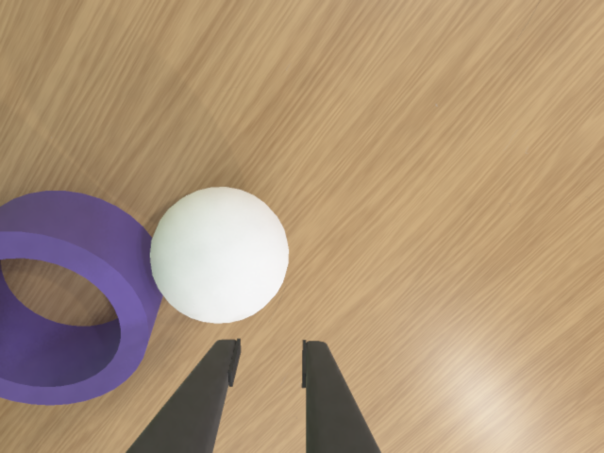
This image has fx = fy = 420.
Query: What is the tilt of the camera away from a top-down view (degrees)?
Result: About 27 deg.
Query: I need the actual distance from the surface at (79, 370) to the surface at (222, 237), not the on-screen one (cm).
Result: About 12.1 centimeters.
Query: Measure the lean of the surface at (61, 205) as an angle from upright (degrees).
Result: About 0 deg.
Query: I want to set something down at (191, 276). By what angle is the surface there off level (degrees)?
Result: About 23 deg.
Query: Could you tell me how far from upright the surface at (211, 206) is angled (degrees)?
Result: About 20 deg.
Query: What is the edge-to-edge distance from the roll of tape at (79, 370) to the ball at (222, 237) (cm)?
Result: About 0.7 centimeters.
